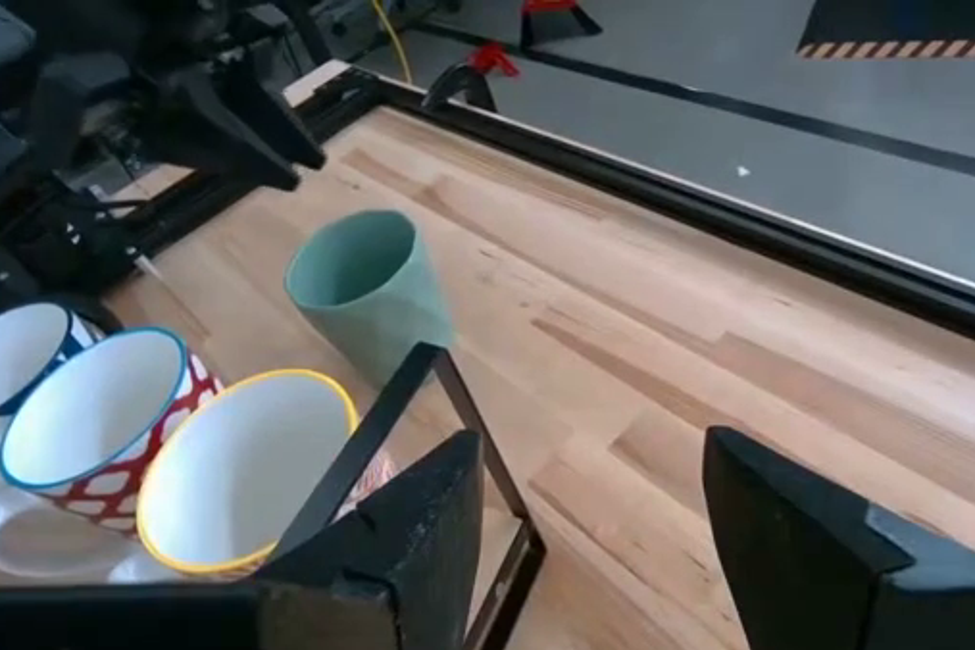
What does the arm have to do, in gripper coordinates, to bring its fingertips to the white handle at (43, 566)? The hand-frame displacement from the fingertips to the white handle at (43, 566) is 22.6 centimeters left, 12.7 centimeters down and 12.2 centimeters forward.
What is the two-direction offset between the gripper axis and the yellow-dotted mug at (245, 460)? Move 12.2 centimeters left and 6.7 centimeters down to align with the yellow-dotted mug at (245, 460).
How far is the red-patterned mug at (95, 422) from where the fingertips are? Estimated at 26.4 centimeters.
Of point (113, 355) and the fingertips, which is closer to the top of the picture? Point (113, 355) is closer to the top edge than the fingertips.
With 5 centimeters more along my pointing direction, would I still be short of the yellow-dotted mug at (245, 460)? Yes.
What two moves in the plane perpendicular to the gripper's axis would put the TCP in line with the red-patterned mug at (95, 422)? The in-plane displacement from the gripper axis to the red-patterned mug at (95, 422) amounts to 20.7 centimeters left and 7.1 centimeters down.
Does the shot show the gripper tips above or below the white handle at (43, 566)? The gripper tips appear above the white handle at (43, 566) in the shot.
